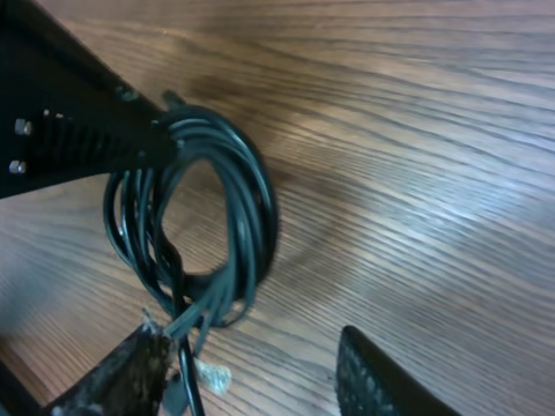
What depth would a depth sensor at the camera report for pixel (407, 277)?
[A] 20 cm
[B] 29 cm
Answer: A
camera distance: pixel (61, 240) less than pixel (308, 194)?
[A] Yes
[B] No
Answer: B
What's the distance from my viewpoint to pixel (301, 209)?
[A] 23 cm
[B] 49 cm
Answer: A
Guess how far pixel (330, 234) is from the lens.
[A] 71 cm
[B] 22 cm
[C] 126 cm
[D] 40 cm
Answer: B
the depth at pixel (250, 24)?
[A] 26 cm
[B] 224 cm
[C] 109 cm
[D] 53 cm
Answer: A
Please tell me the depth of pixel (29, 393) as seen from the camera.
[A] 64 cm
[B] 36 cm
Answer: B
